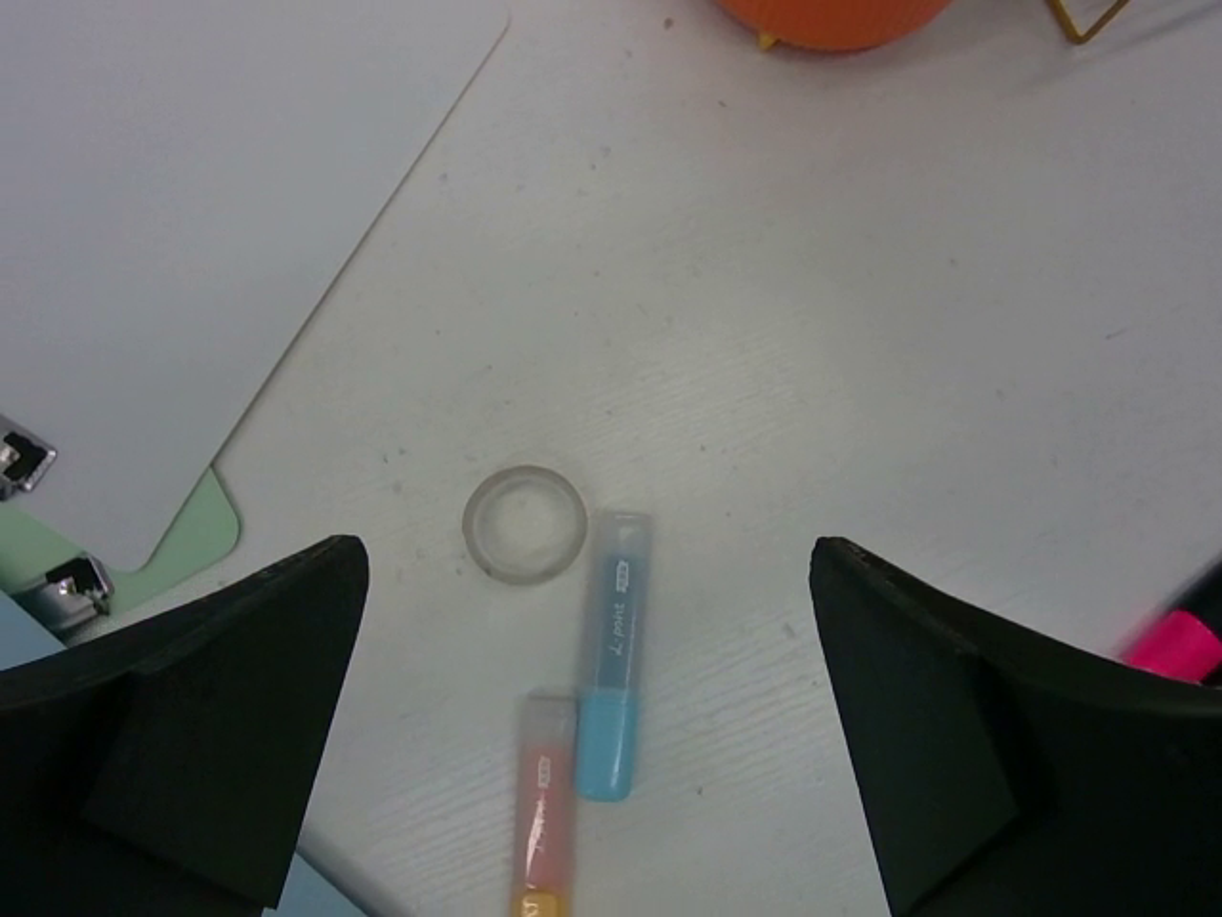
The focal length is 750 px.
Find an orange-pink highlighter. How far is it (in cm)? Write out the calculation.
Pixel: (545, 805)
Endpoints: (518, 804), (573, 807)
Span in pixels = √((573 − 518)² + (807 − 804)²) = 55 px
Real span ≈ 2.3 cm
Depth = focal length × real span / span in pixels = 750 × 2.3 / 55 = 31.4 cm
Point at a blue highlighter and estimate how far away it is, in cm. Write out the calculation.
Pixel: (611, 660)
Endpoints: (603, 801), (622, 513)
Span in pixels = √((622 − 603)² + (801 − 513)²) = 289 px
Real span ≈ 11.7 cm
Depth = focal length × real span / span in pixels = 750 × 11.7 / 289 = 30.4 cm
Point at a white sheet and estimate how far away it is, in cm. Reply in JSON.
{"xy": [212, 230], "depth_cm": 33.1}
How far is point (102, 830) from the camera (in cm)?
7.3
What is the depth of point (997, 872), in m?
0.08
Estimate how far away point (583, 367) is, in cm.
33.2
